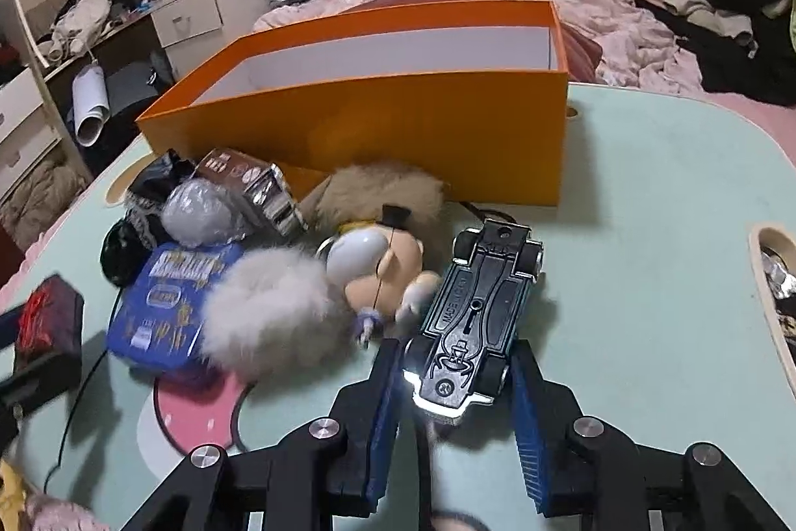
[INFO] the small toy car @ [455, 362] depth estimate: 10.5 cm.
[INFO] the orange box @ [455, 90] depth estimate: 14.0 cm.
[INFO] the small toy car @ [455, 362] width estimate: 2.5 cm.
